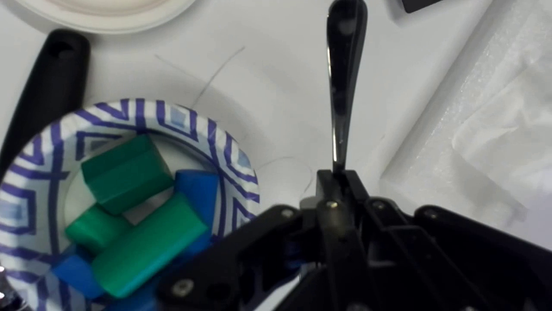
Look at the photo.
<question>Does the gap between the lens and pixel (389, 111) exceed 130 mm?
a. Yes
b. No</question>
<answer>a</answer>
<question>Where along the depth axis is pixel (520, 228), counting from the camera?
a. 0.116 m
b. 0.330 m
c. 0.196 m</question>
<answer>b</answer>
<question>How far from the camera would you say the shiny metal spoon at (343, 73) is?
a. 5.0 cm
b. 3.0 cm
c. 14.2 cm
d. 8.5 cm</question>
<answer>c</answer>
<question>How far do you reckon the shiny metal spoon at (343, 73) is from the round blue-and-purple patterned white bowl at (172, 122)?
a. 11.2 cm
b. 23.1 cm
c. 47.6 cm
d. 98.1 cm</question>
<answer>a</answer>
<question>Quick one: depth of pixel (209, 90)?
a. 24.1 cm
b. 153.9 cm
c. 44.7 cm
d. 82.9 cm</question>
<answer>a</answer>
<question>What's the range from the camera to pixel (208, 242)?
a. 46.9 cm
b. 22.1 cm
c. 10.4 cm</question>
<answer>b</answer>
